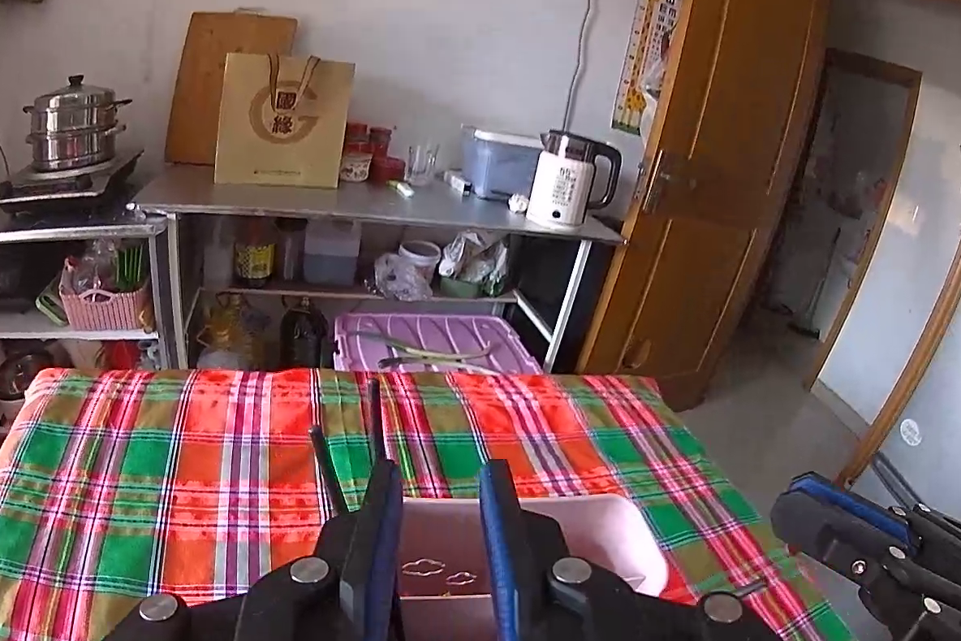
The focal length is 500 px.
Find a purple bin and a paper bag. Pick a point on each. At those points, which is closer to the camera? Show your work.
Purple bin: at (436, 340), depth ≈ 141.2 cm
Paper bag: at (284, 119), depth ≈ 104.3 cm
Depths: 104.3 < 141.2
Closer: paper bag
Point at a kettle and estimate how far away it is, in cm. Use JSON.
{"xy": [570, 178], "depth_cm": 113.0}
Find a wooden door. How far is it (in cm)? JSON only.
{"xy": [719, 125], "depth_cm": 119.1}
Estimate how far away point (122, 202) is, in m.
0.925
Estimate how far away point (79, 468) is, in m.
0.346
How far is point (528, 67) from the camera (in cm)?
138.2
